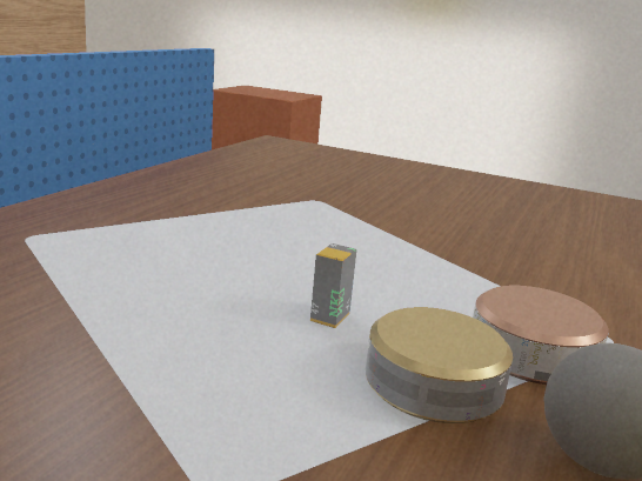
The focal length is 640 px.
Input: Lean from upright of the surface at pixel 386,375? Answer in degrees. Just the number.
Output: 0
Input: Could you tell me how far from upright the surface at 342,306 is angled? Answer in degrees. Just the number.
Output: 0
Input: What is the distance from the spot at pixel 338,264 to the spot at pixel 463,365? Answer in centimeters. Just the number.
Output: 12.0
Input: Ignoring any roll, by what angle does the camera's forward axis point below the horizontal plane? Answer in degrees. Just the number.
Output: 20
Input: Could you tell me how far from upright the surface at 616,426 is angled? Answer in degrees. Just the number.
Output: 15
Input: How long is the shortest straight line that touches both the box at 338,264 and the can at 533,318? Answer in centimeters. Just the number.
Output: 8.8
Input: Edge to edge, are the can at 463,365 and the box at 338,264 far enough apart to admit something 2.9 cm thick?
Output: yes
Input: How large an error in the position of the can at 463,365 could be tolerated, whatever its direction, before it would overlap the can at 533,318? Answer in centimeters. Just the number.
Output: 0.7
